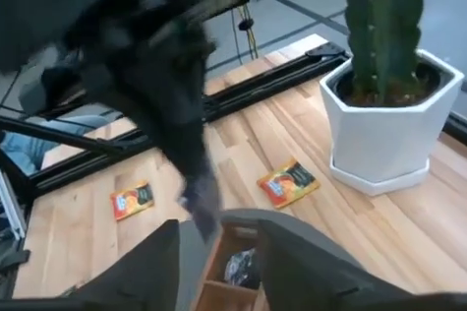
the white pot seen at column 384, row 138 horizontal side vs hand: right
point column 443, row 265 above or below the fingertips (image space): below
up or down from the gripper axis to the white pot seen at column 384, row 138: down
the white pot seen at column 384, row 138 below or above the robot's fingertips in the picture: above
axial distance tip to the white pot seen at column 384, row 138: 26 cm
